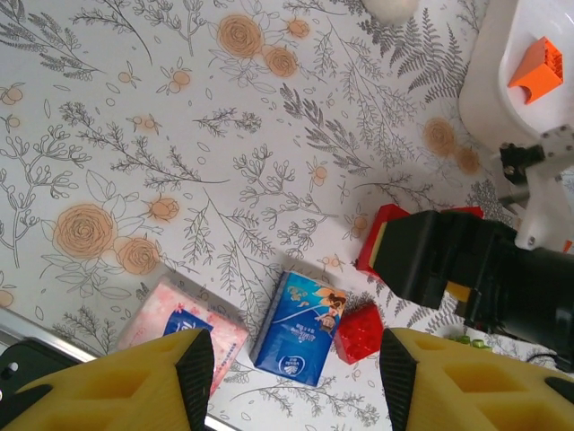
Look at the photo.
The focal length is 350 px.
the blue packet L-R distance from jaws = Right by 0.4 cm.
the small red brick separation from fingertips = 20.8 cm.
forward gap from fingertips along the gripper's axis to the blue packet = 12.8 cm.
